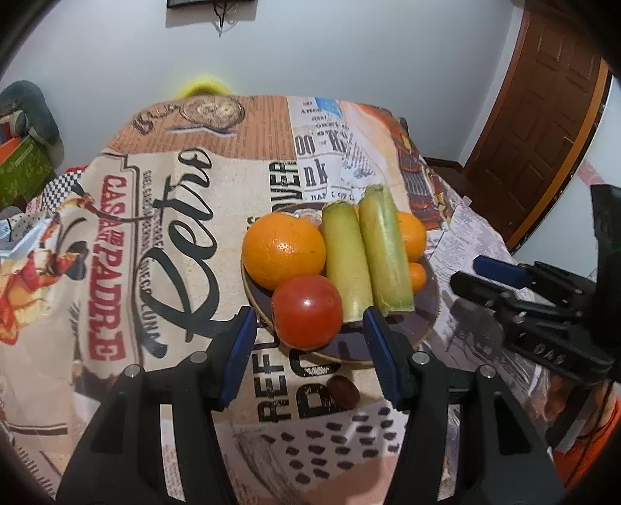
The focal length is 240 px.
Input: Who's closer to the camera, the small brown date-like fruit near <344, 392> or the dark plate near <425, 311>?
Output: The small brown date-like fruit
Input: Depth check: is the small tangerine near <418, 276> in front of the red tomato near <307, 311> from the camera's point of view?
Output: No
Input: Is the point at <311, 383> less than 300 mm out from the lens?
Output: Yes
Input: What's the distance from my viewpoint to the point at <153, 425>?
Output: About 48 mm
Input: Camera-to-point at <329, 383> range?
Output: About 155 mm
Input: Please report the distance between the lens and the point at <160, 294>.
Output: About 175 mm
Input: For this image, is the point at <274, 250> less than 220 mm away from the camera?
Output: Yes
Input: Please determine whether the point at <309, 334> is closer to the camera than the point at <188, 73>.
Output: Yes
